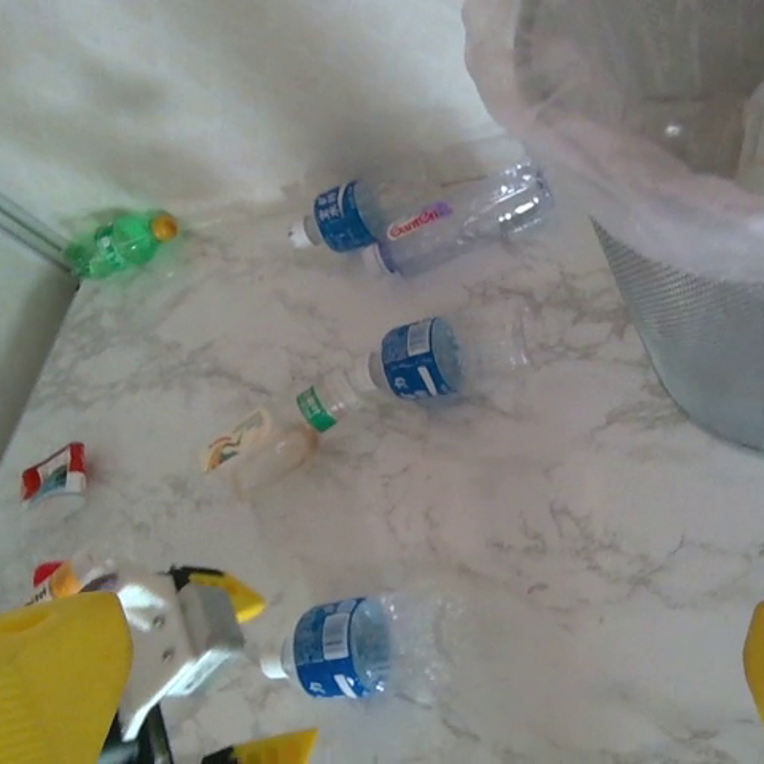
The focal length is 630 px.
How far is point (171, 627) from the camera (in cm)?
30.5
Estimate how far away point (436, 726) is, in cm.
43.2
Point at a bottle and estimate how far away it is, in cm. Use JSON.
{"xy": [132, 237], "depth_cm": 77.5}
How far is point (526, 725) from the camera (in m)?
0.410
